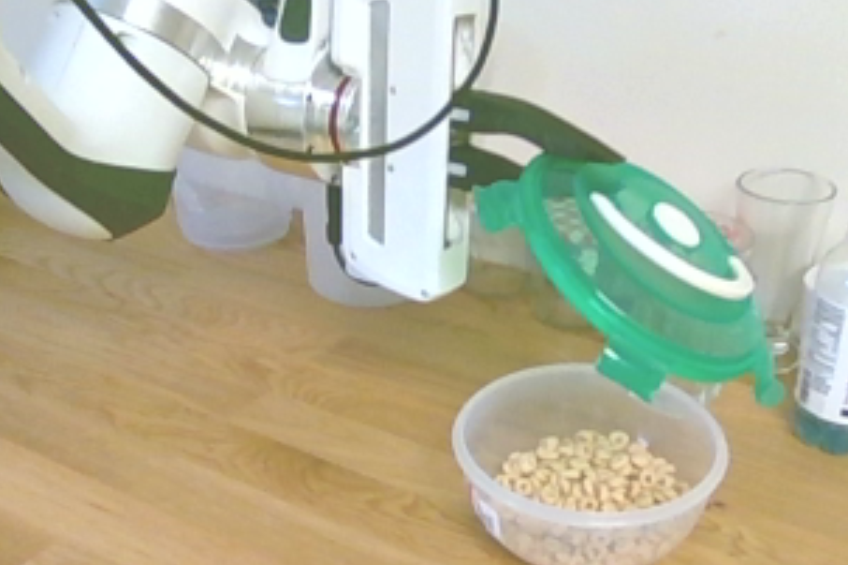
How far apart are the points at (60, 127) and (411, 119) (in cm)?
18.8
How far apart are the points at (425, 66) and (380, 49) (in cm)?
3.3
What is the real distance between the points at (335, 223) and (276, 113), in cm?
8.5
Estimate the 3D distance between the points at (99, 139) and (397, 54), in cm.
16.7
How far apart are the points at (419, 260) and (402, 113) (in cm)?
8.6
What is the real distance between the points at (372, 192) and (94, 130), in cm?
16.2
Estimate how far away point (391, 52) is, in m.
0.611
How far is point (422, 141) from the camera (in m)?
0.620
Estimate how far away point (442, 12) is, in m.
0.586
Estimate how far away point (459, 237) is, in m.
0.665
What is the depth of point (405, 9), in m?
0.597
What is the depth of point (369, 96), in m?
0.633
